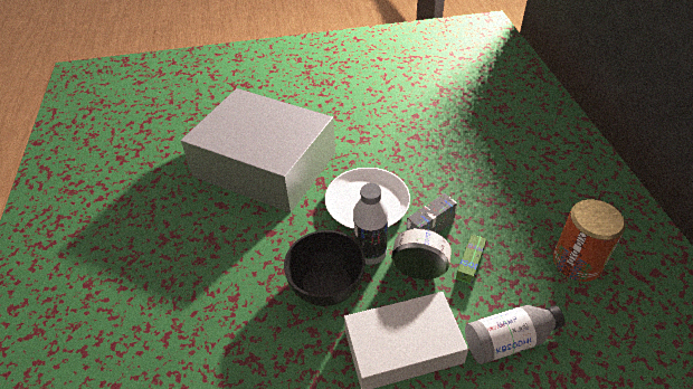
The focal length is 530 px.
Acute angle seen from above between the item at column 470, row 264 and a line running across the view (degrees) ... 65
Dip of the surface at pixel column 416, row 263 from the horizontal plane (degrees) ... 90
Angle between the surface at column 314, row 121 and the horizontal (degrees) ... 0
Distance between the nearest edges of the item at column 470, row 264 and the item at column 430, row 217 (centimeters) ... 4.6
